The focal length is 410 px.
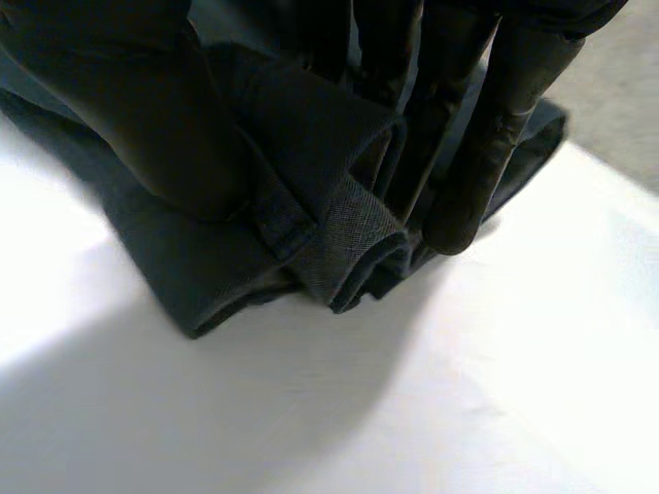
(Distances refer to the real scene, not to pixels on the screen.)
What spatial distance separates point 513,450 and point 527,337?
0.084m

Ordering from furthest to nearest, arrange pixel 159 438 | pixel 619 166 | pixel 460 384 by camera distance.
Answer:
pixel 619 166
pixel 460 384
pixel 159 438

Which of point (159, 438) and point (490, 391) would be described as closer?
point (159, 438)

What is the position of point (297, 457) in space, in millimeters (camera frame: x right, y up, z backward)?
(-15, -110, -208)

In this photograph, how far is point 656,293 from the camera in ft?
1.224

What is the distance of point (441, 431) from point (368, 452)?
4.7 cm

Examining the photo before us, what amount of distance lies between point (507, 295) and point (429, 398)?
113mm

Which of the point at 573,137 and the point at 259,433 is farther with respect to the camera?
the point at 573,137

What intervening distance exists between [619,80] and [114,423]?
0.635 meters

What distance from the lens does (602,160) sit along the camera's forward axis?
54.3 cm

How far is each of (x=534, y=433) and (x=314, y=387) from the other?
0.145 meters

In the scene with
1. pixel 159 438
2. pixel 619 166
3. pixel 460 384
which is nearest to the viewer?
pixel 159 438

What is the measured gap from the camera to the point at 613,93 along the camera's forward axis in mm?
513

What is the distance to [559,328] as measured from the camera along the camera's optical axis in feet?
1.015

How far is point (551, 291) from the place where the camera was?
0.329 meters

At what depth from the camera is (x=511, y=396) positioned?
10.36 inches

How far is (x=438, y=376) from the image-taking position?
25.6cm

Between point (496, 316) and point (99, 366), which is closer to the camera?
point (99, 366)

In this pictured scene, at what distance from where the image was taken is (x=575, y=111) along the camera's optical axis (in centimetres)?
54.2

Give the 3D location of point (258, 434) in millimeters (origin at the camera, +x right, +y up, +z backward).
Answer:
(-35, -99, -209)

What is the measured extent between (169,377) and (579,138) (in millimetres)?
587

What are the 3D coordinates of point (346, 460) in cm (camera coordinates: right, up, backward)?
(1.1, -11.6, -21.6)

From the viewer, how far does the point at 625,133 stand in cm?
52.0
